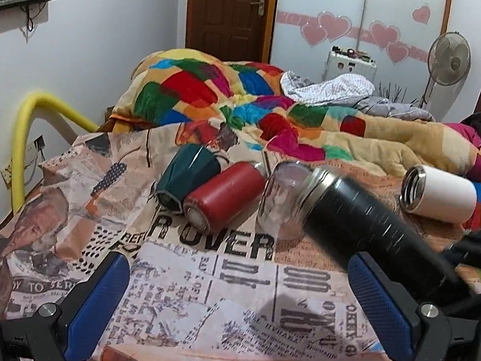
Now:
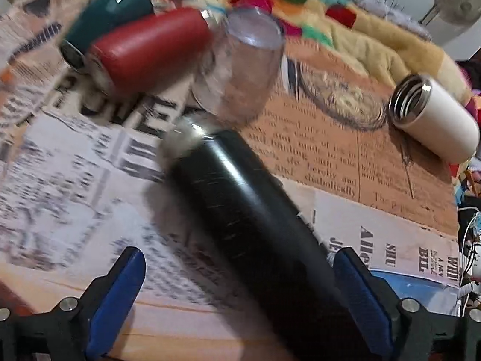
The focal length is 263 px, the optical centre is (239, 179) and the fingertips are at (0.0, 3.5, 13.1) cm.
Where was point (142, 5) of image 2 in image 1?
[212, 164]
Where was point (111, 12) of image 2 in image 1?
[194, 171]
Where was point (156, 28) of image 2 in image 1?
[229, 182]
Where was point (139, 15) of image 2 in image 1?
[212, 172]
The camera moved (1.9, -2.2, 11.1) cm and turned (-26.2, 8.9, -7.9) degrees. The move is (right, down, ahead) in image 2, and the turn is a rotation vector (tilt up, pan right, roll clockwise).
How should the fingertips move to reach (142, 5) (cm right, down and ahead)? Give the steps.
Match in image 1: (212, 164)
Lens distortion: too large to triangulate
Depth: about 20.0 cm
Right of the camera: about -9.4 cm
Down from the camera: about -16.8 cm
Offset = (right, down, depth) - fingertips = (-9.4, -16.8, 20.0) - (0.0, 3.5, 13.1) = (-9.4, -20.3, 6.9) cm
If I closed now, would that point be between the fingertips? no
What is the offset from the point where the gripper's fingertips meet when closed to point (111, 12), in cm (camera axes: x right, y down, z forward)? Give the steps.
Match in image 1: (194, 171)
Lens distortion: too large to triangulate
Depth: about 18.4 cm
Right of the camera: about -11.7 cm
Down from the camera: about -15.4 cm
Offset = (right, down, depth) - fingertips = (-11.7, -15.4, 18.4) - (0.0, 3.5, 13.1) = (-11.7, -18.9, 5.3) cm
If I closed now, would that point be between the fingertips? no
